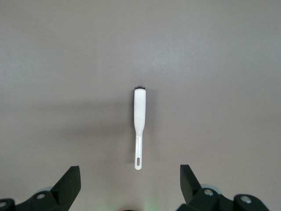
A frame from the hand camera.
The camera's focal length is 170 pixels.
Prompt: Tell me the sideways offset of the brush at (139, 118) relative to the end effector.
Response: right: 0.009 m

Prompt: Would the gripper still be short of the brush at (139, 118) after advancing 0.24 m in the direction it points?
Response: yes

